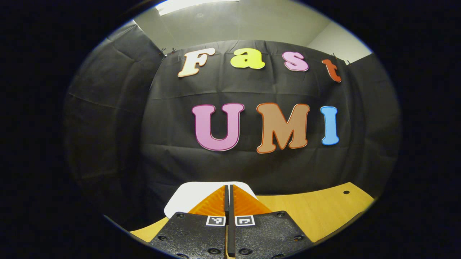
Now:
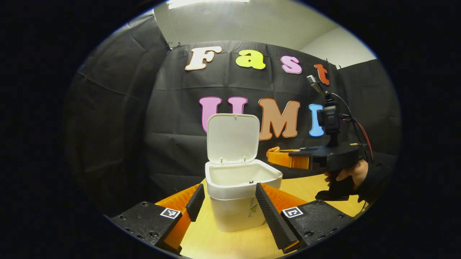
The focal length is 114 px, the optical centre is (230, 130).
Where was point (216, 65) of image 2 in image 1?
[209, 69]
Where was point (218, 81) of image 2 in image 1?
[211, 86]
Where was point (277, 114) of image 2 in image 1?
[280, 121]
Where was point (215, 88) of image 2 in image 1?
[208, 94]
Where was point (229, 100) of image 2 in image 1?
[224, 107]
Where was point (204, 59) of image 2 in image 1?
[197, 63]
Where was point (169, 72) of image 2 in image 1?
[164, 80]
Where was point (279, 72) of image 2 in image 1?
[282, 71]
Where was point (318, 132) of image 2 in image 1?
[332, 140]
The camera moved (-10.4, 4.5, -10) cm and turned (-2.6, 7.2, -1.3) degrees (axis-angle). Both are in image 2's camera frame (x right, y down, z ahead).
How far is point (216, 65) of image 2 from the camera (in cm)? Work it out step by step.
Same point in image 1: (209, 69)
Lens distortion: too large to triangulate
Depth by eye ≈ 70.8 cm
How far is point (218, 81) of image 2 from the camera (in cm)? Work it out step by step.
Same point in image 1: (211, 86)
Lens distortion: too large to triangulate
Depth by eye ≈ 71.0 cm
